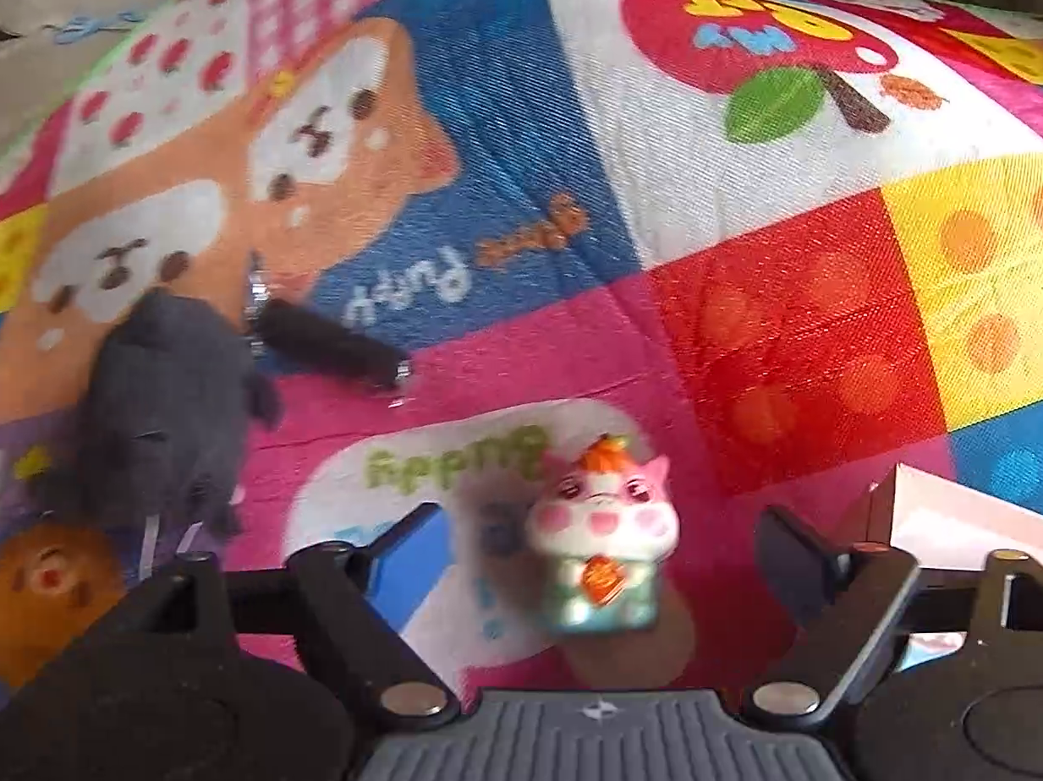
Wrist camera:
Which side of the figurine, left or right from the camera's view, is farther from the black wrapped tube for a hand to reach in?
right
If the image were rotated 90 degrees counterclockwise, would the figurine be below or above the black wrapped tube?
above
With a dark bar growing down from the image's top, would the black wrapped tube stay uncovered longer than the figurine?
no
